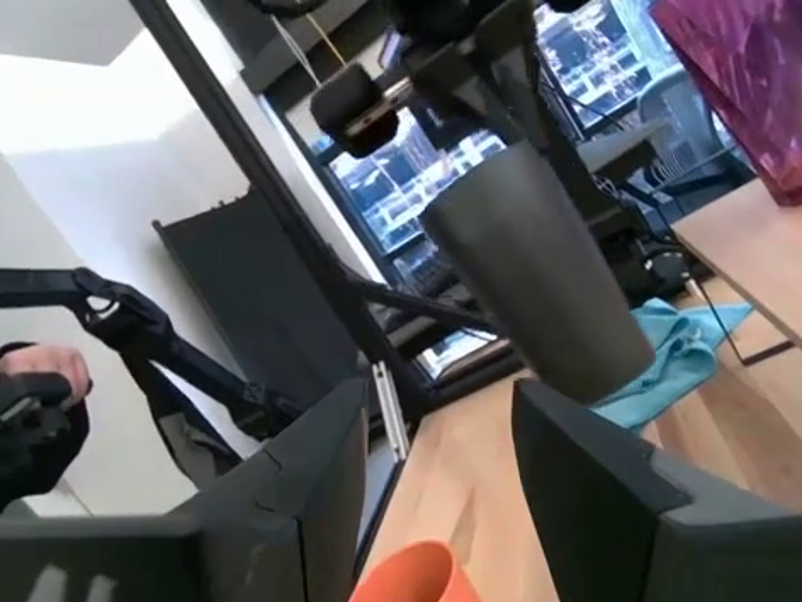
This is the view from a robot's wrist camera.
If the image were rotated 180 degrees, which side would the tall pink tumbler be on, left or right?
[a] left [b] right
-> [a] left
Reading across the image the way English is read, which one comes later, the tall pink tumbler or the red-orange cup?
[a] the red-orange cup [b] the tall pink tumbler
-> [b] the tall pink tumbler
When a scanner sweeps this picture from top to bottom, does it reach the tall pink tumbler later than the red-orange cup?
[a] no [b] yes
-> [a] no
